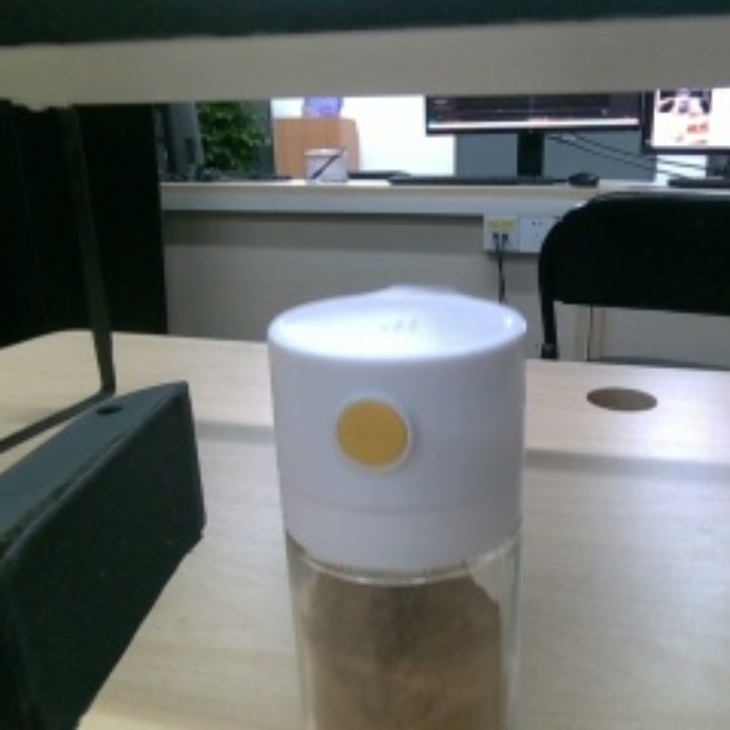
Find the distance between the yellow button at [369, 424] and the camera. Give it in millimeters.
130

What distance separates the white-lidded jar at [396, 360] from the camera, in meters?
0.13

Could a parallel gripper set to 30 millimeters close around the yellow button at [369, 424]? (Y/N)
Y

